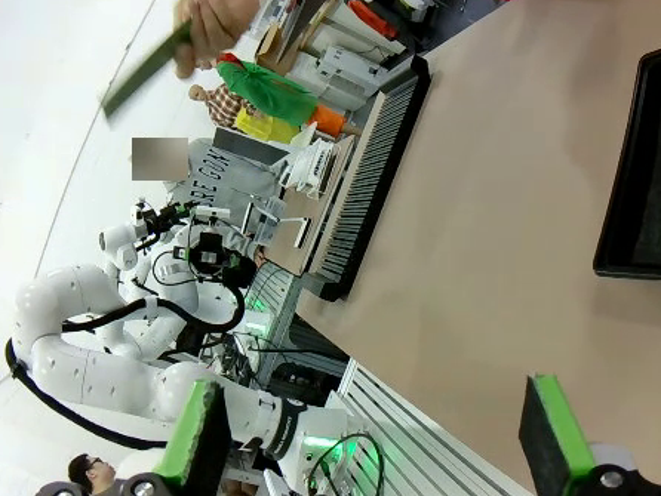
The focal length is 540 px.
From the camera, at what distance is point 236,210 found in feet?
10.268

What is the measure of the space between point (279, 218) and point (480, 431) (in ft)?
7.771

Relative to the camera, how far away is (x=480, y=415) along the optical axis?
1.500ft

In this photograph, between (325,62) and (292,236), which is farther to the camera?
(325,62)

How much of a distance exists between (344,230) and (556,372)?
2.151 feet

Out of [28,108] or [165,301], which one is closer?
[165,301]

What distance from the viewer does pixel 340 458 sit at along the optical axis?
1.007 m

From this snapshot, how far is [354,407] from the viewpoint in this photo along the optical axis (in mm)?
1080

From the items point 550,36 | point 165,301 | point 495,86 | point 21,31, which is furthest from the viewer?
point 21,31

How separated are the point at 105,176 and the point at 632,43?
5.360 m

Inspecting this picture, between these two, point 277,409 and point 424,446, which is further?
point 277,409

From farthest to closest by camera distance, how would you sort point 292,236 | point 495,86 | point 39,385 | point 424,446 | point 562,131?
point 292,236 → point 39,385 → point 424,446 → point 495,86 → point 562,131

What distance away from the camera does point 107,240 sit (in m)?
1.819

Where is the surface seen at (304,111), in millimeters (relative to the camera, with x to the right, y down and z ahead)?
(-217, -1110, 4248)

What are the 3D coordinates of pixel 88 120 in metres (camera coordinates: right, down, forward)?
(-2.480, -1.283, 4.949)

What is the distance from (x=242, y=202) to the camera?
3129 mm

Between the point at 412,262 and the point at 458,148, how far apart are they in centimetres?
17.4

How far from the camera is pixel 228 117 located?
4.997 metres

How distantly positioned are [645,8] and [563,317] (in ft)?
1.031

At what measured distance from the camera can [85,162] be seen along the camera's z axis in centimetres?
499.1

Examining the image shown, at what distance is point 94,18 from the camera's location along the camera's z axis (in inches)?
188.06

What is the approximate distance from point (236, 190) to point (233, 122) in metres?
2.137

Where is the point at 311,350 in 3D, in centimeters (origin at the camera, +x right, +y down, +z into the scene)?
(-7.5, 40.5, 208.6)
